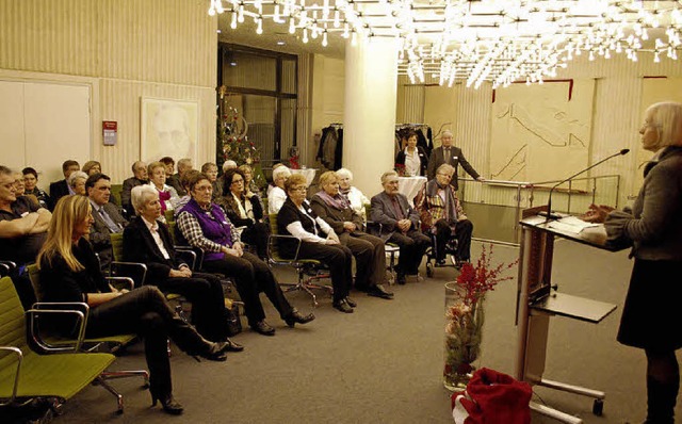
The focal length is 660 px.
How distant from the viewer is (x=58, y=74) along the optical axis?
847 cm

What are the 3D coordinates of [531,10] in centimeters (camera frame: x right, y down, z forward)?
(195, -207, 673)

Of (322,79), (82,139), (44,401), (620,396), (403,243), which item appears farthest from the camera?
(322,79)

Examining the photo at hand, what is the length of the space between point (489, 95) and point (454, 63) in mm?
5515

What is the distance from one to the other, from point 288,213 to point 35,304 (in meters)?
3.08

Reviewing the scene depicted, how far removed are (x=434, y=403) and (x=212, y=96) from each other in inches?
299

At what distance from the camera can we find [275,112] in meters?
15.0

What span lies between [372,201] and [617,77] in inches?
320

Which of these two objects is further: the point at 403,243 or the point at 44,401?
the point at 403,243

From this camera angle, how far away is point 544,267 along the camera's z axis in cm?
401

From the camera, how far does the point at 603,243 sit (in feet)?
11.0

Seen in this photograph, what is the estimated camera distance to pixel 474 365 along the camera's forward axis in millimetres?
4367

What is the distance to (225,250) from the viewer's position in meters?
5.57

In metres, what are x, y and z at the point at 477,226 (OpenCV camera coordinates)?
(2.29, 0.24, 10.99)

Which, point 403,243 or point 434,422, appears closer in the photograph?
point 434,422

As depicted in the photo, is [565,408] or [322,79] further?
[322,79]

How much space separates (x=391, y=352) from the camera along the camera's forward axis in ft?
16.8

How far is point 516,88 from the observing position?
1443cm

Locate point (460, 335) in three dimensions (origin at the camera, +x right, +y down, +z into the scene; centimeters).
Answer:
(79, 81, 431)

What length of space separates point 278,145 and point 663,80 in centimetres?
811

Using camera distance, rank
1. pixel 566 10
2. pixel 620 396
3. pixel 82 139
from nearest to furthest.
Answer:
1. pixel 620 396
2. pixel 566 10
3. pixel 82 139

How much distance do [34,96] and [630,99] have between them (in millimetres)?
10837

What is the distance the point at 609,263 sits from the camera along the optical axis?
9180 millimetres
